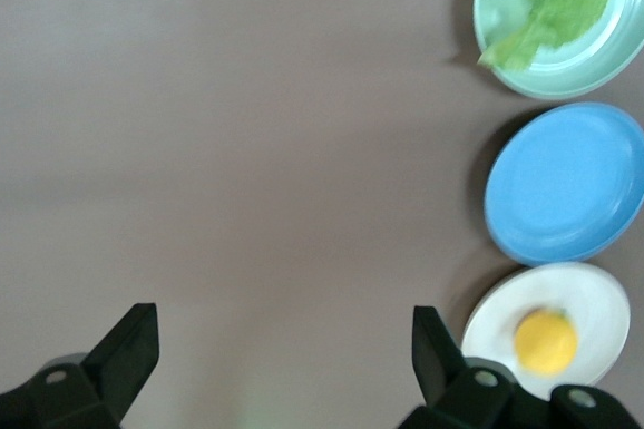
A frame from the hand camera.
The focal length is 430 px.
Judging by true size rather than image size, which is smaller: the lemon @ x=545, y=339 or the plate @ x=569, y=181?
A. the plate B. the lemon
B. the lemon
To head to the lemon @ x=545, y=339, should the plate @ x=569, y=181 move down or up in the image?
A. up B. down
B. down
